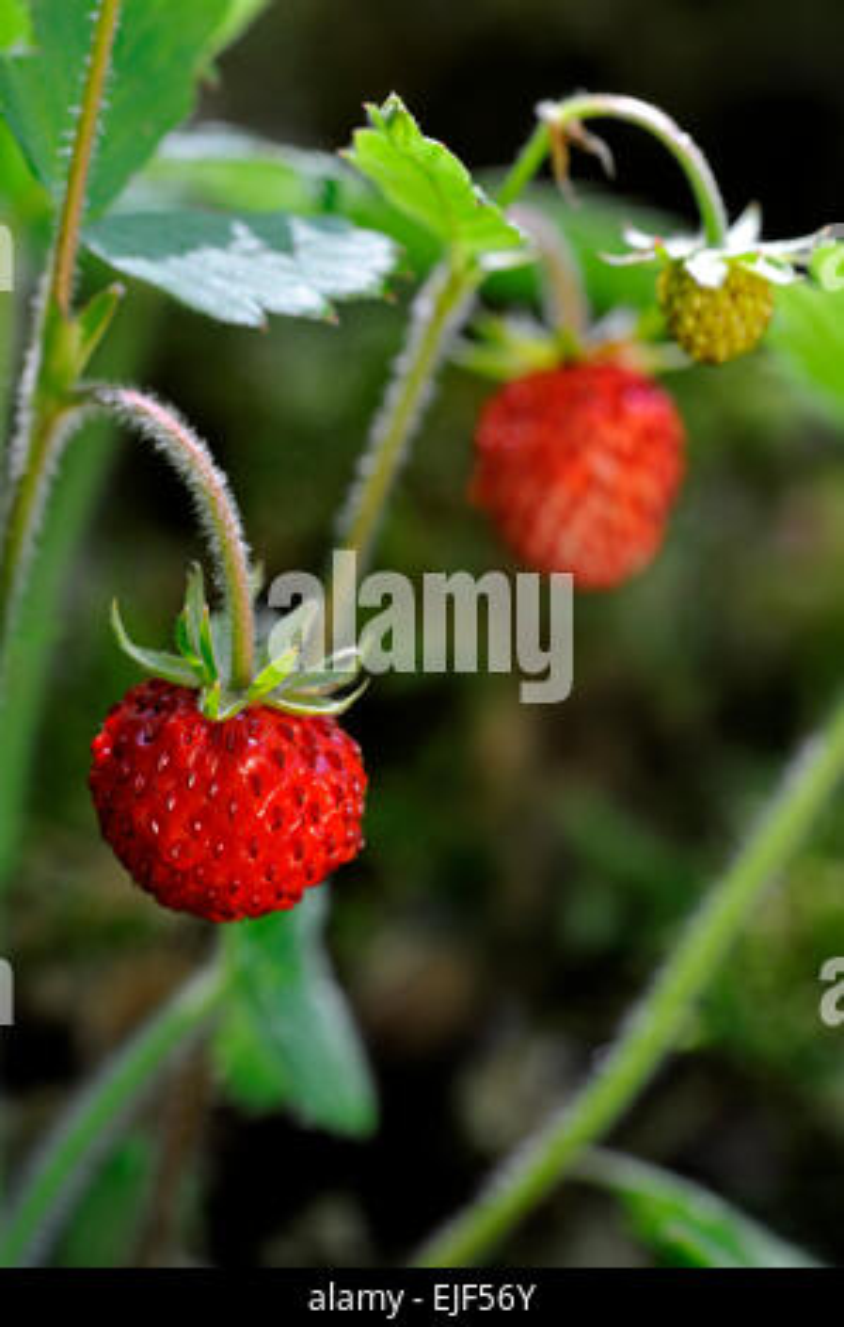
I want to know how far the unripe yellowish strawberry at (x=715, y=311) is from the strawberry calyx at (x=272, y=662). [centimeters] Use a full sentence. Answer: distance from the unripe yellowish strawberry at (x=715, y=311) to the strawberry calyx at (x=272, y=662) is roughly 3.0 cm
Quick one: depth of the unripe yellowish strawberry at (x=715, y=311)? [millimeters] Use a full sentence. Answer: Relative to the camera, the unripe yellowish strawberry at (x=715, y=311) sits at a depth of 134 mm.
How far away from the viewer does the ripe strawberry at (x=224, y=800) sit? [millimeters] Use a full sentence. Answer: The distance between the lens and the ripe strawberry at (x=224, y=800) is 129 mm.
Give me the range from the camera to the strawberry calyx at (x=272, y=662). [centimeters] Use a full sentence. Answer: From the viewpoint of this photo, the strawberry calyx at (x=272, y=662) is 13.1 cm away.
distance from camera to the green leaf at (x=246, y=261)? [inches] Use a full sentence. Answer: The z-distance from the camera to the green leaf at (x=246, y=261) is 5.4 in.
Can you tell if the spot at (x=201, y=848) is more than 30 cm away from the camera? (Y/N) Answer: N
